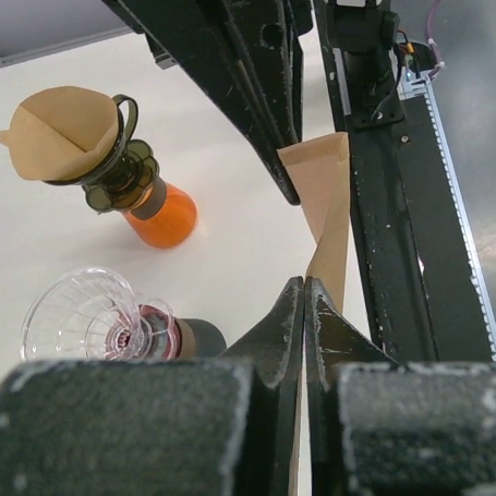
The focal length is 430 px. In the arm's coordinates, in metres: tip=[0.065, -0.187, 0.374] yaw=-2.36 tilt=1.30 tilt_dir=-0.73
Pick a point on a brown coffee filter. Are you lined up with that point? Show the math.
Brown coffee filter: pixel (62, 131)
Going straight down, the gripper lands at: (371, 380)
Offset right in the picture ≈ -0.296 m
Offset up in the picture ≈ 0.236 m
Picture right, in the arm's axes = (cos(yaw), sin(yaw)) = (cos(-2.36), sin(-2.36)) = (-0.710, -0.704)
Picture up, in the arm's axes = (-sin(yaw), cos(yaw)) = (0.704, -0.710)
Move = offset right × picture right + offset up × picture up = -0.296 × (-0.710, -0.704) + 0.236 × (0.704, -0.710) = (0.376, 0.041) m
Goal = tip + move = (0.065, -0.187) + (0.376, 0.041) = (0.441, -0.146) m
Length of the move = √(0.376² + 0.041²) = 0.378 m
Lined up (within 0.02 m)? 0.378 ≥ 0.02, so no
